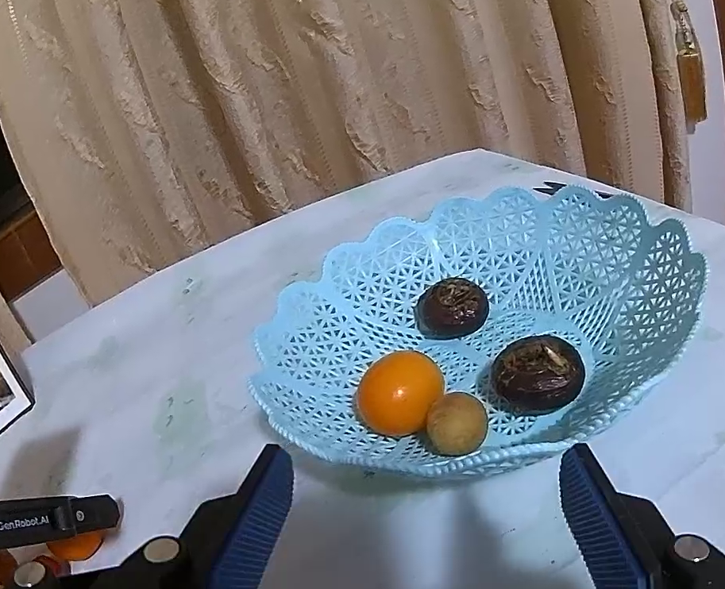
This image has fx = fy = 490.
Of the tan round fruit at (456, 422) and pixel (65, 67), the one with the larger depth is pixel (65, 67).
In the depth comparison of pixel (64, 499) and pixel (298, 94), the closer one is pixel (64, 499).
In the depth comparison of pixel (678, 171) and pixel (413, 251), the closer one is pixel (413, 251).
